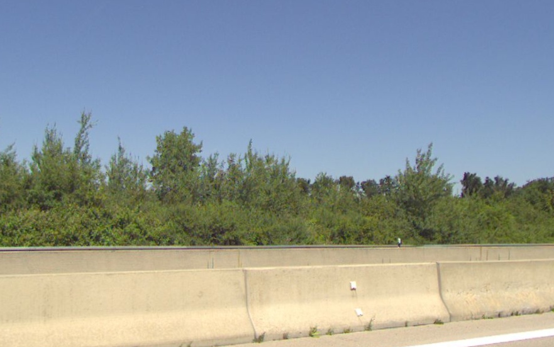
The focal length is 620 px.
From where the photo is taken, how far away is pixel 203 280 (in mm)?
7147

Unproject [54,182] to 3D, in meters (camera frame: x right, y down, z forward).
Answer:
(-12.09, 0.45, 32.54)

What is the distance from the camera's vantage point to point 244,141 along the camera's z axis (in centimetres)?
3986

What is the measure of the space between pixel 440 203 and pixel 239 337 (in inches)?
1924

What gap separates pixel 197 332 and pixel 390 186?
42.1m

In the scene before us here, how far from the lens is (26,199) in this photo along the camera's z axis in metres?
31.1

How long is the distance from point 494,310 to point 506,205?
169 feet

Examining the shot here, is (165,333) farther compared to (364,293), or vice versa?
(364,293)

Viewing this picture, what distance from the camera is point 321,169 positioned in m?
53.4

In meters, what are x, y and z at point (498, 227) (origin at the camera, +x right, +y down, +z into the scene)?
(18.07, 4.34, 53.26)

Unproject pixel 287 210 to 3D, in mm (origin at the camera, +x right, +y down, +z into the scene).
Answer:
(565, 2314, 40873)

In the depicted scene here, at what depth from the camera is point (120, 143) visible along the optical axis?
141 ft

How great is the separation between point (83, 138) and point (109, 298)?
3165 centimetres

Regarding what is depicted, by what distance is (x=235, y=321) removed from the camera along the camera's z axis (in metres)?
7.21

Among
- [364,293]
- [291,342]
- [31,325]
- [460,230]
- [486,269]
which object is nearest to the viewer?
[31,325]

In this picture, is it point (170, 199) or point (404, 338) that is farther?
point (170, 199)

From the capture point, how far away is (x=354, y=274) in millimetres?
8656

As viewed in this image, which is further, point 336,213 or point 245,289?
point 336,213

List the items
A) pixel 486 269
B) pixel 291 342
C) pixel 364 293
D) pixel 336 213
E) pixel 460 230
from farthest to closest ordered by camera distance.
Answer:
pixel 460 230 > pixel 336 213 > pixel 486 269 > pixel 364 293 > pixel 291 342

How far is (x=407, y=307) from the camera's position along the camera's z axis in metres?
9.02

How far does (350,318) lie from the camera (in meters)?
8.24

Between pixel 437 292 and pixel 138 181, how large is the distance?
35.1 meters

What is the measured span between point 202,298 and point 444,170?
41863mm
